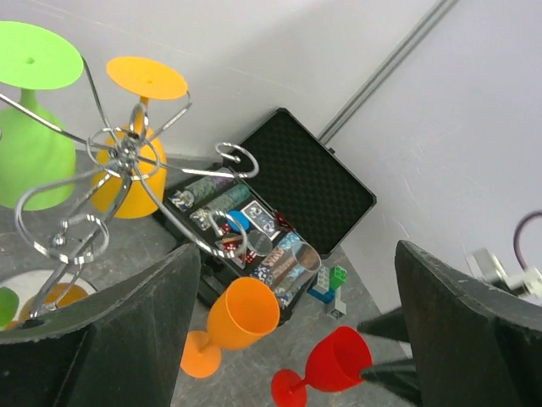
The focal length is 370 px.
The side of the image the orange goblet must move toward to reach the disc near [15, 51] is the left.
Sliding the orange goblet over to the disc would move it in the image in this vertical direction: up.
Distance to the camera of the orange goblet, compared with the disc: farther.
